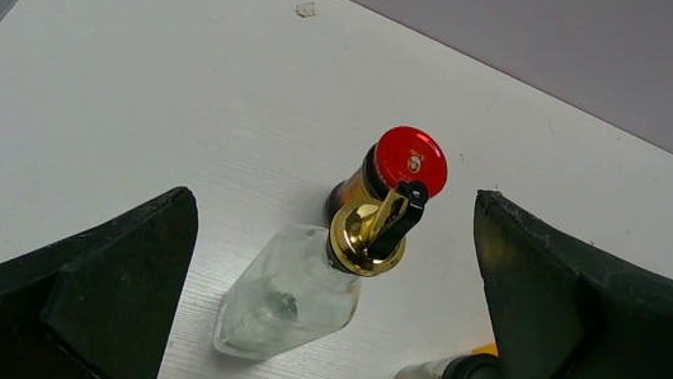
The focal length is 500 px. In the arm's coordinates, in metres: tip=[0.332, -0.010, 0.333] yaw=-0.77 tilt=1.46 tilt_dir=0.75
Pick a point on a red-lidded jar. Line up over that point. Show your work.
Red-lidded jar: at (404, 155)
Spot straight below the gripper: (184, 360)
Offset right in the image ≈ 0.131 m
Offset up in the image ≈ 0.145 m
Image right, in the arm's axes = (cos(yaw), sin(yaw)) = (cos(-0.77), sin(-0.77)) = (0.718, -0.696)
Image up, in the arm's axes = (-sin(yaw), cos(yaw)) = (0.696, 0.718)
Move = offset right · image right + offset up · image up = 0.131 · (0.718, -0.696) + 0.145 · (0.696, 0.718) = (0.195, 0.013) m
Goal = tip + move = (0.332, -0.010) + (0.195, 0.013) = (0.527, 0.003) m
Length of the move = √(0.195² + 0.013²) = 0.195 m
Already lined up (within 0.02 m)? 0.195 ≥ 0.02, so no
